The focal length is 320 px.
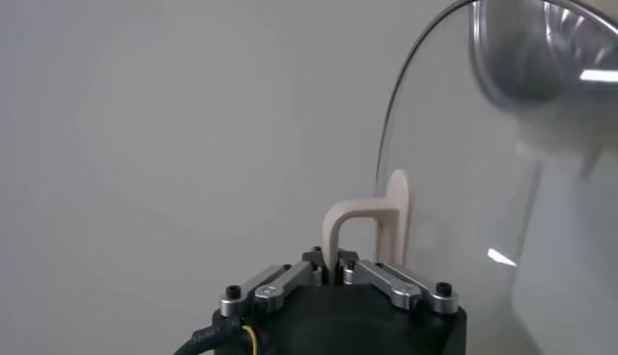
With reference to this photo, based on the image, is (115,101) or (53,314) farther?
(53,314)

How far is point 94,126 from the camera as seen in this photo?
0.614m

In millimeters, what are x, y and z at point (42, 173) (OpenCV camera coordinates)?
(-562, -15, 653)

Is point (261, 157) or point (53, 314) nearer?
point (261, 157)

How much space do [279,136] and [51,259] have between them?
23.32 inches

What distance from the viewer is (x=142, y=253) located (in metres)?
0.671

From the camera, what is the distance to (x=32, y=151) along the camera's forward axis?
2.128 feet

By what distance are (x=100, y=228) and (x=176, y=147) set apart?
255 mm

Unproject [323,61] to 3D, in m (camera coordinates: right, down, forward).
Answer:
(0.018, -0.199, 0.529)

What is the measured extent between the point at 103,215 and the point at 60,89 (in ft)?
0.847

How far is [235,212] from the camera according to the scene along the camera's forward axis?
626 mm

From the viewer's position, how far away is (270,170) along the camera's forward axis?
59.4 cm

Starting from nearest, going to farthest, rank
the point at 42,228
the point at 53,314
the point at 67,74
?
the point at 67,74 < the point at 42,228 < the point at 53,314

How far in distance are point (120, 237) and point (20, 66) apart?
37.8 cm

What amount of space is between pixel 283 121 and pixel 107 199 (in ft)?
1.331

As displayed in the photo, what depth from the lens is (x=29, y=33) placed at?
58.6cm

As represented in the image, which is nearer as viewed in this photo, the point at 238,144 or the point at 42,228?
the point at 238,144

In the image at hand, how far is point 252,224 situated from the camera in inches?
24.80

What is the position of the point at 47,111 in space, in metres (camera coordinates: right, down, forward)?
(-0.520, -0.136, 0.618)

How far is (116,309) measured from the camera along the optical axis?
0.714m

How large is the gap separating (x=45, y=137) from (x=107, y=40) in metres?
0.248

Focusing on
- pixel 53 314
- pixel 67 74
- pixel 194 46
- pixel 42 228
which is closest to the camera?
pixel 194 46

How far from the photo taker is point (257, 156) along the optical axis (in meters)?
0.589
